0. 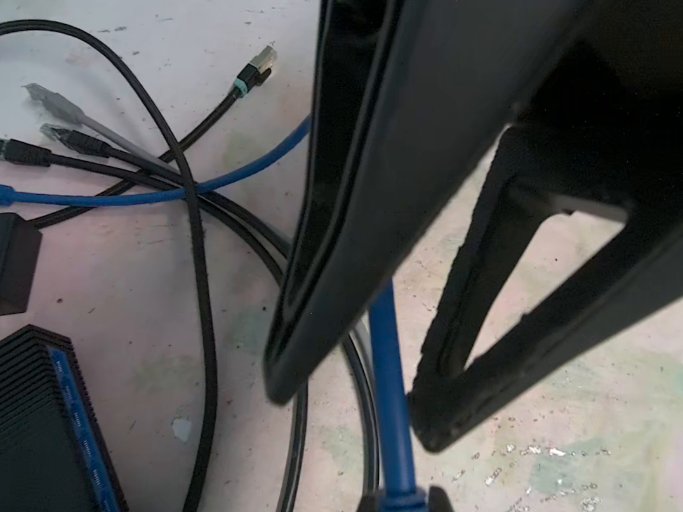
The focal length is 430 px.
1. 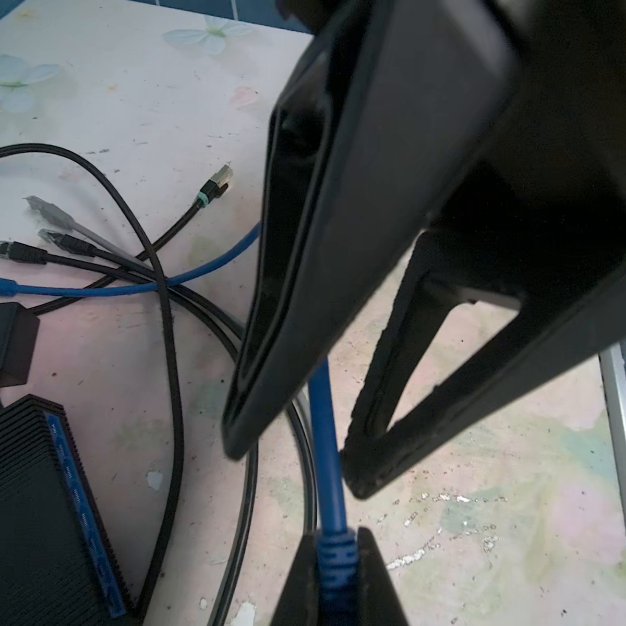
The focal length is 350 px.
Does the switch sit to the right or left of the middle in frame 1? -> left
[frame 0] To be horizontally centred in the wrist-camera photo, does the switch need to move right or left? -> right
